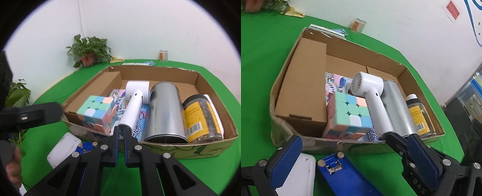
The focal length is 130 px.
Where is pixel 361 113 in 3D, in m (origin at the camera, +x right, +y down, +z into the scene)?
(0.001, 0.023, 0.195)

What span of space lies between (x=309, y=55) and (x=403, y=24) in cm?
97.8

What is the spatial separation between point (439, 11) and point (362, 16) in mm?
804

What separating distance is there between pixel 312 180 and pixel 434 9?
1.396 metres

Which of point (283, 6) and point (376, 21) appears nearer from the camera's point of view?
point (283, 6)

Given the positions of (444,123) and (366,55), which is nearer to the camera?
(366,55)

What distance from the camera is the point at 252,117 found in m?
0.172

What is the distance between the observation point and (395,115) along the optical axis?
0.267 meters

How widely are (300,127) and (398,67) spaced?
0.473m

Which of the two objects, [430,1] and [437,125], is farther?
[430,1]

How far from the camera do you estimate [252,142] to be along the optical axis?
0.145 m

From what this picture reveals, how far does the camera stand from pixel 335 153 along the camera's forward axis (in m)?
0.199

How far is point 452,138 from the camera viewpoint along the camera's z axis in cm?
50.7

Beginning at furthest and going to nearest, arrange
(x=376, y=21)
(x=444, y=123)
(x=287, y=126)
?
(x=376, y=21)
(x=444, y=123)
(x=287, y=126)

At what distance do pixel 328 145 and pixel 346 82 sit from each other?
176 millimetres

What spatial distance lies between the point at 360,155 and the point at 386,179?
3.20 inches

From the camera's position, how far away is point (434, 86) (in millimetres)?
1737

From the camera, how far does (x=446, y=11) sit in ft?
2.803

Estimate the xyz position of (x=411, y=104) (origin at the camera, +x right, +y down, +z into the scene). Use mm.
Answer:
(136, 16, 330)

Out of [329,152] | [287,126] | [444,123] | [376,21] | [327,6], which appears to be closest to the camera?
[287,126]

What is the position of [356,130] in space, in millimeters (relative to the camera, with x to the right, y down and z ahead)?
(-7, 48, 183)

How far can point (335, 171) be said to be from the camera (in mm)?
176

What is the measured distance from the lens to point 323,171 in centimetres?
16.9
